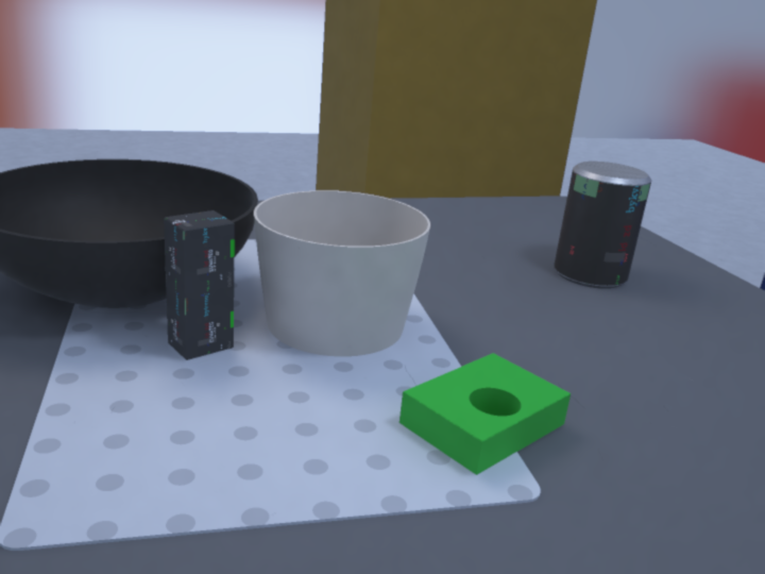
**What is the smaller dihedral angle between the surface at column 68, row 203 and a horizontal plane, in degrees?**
56

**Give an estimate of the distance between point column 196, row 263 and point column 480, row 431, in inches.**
8.6

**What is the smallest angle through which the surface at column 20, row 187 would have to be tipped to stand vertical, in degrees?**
12

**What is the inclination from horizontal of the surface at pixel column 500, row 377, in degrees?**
0

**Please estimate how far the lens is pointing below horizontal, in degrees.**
23

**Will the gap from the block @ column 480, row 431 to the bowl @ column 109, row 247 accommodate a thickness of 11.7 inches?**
No.

